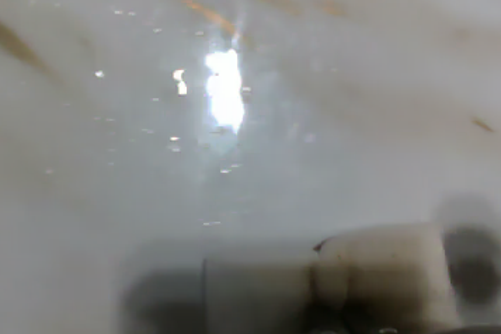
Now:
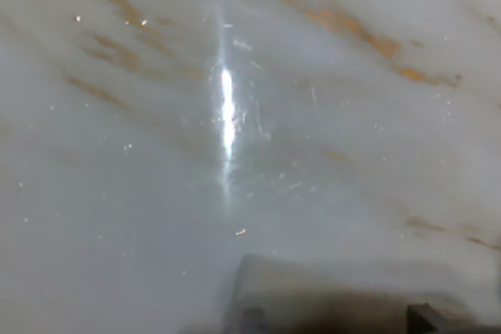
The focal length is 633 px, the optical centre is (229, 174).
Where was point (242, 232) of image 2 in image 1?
[369, 201]
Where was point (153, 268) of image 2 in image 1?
[264, 233]
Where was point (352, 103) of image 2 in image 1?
out of view
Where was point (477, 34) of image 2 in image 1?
out of view
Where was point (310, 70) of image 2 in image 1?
[467, 22]
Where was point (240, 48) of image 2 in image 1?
out of view
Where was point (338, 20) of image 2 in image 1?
out of view
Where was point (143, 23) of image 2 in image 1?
out of view
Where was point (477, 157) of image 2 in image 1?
out of view
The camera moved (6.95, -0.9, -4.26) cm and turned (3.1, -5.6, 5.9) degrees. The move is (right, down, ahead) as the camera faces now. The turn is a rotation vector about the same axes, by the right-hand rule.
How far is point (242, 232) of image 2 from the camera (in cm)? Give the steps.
In image 1: (369, 201)
Lens distortion: small
Corrected for the turn = (369, 201) rotated by (-3.1, 5.6, -5.9) degrees = (440, 218)
Disparity in x = 440 - 242 = 198 px
Pixels from centre = 440 - 229 = 211 px
Depth = (focal length · move right - pixels from centre · move ahead) / disparity = (633 · 6.95 - 211 · (-4.26)) / 198 = (4399.35 - (-898.86)) / 198 = 5298.21 / 198 = 26.8 cm
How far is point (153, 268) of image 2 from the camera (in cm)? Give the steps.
In image 1: (264, 233)
Lens distortion: small
Corrected for the turn = (264, 233) rotated by (-3.1, 5.6, -5.9) degrees = (335, 261)
Disparity in x = 335 - 153 = 182 px
Pixels from centre = 335 - 229 = 106 px
Depth = (focal length · move right - pixels from centre · move ahead) / disparity = (633 · 6.95 - 106 · (-4.26)) / 182 = (4399.35 - (-451.56)) / 182 = 4850.91 / 182 = 26.7 cm
